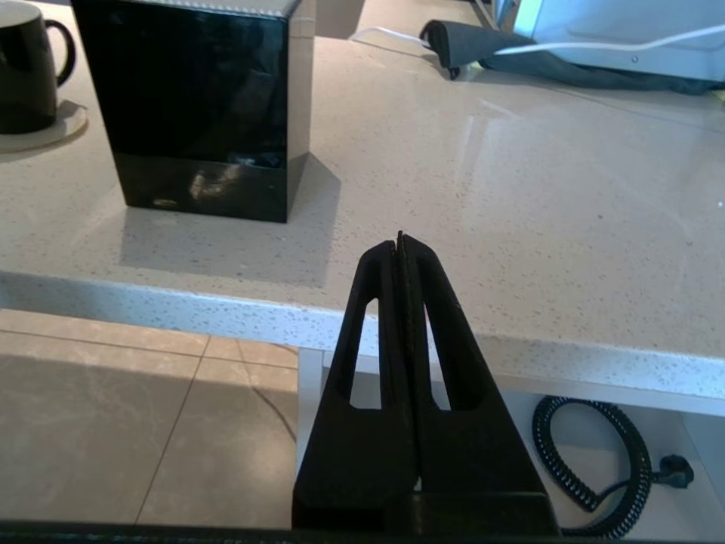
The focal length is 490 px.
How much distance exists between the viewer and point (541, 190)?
1.516ft

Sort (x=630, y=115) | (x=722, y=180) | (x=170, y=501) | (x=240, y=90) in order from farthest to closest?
(x=170, y=501), (x=630, y=115), (x=722, y=180), (x=240, y=90)

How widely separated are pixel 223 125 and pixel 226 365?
106.6 centimetres

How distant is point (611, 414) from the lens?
2.491ft

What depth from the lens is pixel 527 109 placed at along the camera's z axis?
1.981ft

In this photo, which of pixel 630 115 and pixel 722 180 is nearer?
pixel 722 180

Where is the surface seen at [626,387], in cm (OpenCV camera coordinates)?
(18.5, 8.1, 34.0)

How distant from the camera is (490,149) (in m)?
0.514

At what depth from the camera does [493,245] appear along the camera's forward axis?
388 mm

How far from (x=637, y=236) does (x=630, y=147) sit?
18.9 cm

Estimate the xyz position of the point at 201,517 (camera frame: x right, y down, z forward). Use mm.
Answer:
(-349, 529, 1032)

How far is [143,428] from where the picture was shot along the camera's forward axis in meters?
1.155

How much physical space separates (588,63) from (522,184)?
35.2 cm

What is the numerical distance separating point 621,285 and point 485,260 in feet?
0.342

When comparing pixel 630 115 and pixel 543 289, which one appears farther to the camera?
pixel 630 115

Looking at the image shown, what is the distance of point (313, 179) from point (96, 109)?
24.8 centimetres

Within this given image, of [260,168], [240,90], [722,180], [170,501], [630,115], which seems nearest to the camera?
[240,90]

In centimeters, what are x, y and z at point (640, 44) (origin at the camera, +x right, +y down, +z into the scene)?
(36.8, -30.2, 64.5)

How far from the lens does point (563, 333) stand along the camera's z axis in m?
0.323

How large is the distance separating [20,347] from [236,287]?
1.276 meters

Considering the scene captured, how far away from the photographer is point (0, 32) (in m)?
0.387

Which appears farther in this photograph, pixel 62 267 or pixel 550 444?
pixel 550 444

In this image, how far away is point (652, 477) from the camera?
68.2 centimetres
